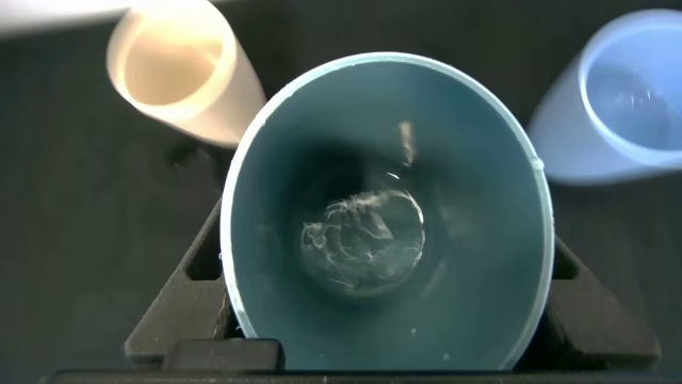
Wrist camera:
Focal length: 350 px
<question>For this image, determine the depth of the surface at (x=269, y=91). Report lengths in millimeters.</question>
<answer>It's roughly 303 mm from the lens.</answer>
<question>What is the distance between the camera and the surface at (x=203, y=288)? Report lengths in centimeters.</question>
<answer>It's roughly 8.0 cm from the lens.</answer>
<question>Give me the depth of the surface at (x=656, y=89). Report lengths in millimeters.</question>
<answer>Approximately 193 mm.</answer>
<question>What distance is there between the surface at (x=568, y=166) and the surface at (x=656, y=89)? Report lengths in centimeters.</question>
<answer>Best guess: 5.9 cm.</answer>
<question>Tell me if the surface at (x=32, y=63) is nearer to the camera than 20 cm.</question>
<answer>No</answer>
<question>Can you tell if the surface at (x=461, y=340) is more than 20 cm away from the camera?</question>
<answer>No</answer>
